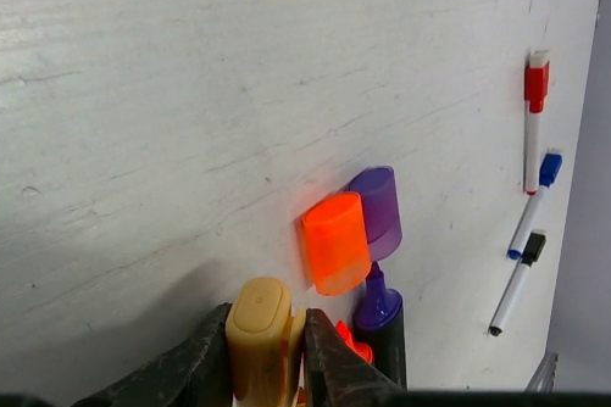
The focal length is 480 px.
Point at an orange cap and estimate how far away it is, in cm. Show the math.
Location: (335, 238)
Edges: (329, 198), (344, 293)
Apparent size = √((344 − 329)² + (293 − 198)²) = 96 px
Actual size ≈ 3.6 cm
Distance = focal length × actual size / apparent size = 480 × 3.6 / 96 = 18.0 cm
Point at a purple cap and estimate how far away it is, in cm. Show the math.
Location: (376, 185)
Edges: (367, 170), (393, 249)
Apparent size = √((393 − 367)² + (249 − 170)²) = 83 px
Actual size ≈ 3.4 cm
Distance = focal length × actual size / apparent size = 480 × 3.4 / 83 = 19.7 cm
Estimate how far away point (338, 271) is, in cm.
17.6
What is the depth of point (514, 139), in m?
0.336
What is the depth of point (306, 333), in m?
0.122
